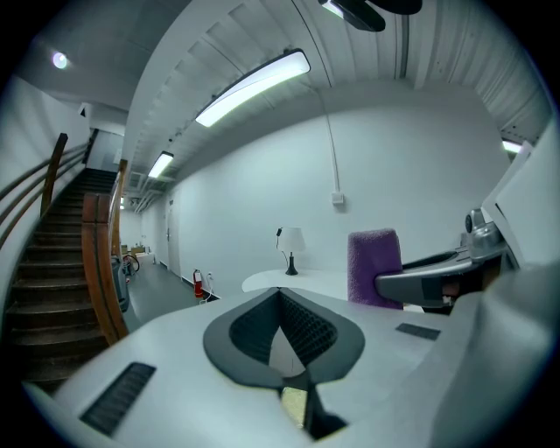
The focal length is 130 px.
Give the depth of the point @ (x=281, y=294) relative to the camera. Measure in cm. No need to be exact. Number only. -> 10
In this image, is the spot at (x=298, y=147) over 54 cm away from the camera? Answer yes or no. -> Yes
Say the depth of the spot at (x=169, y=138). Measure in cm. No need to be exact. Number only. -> 147
